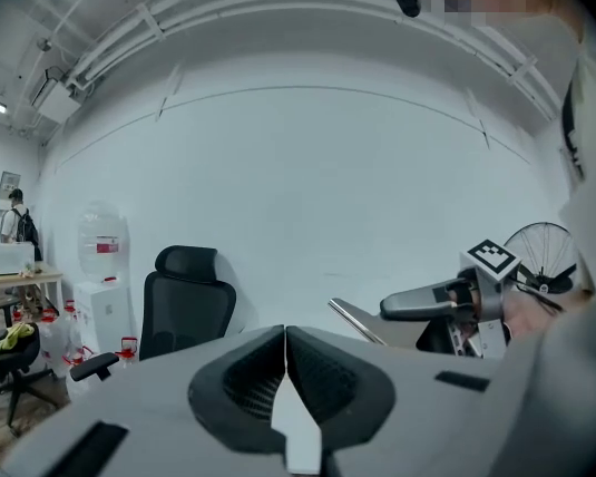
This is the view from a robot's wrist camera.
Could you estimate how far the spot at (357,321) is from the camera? 0.190 m
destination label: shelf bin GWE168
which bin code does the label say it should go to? GWE168
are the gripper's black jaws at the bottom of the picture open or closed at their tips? closed
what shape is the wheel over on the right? round
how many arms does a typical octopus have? an octopus has eight arms.
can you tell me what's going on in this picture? it's a wide-angle view of a room with a big pale wall, a black office chair, a water dispenser on the left, and black gripper jaws up close, with another gripper-like device on the right.
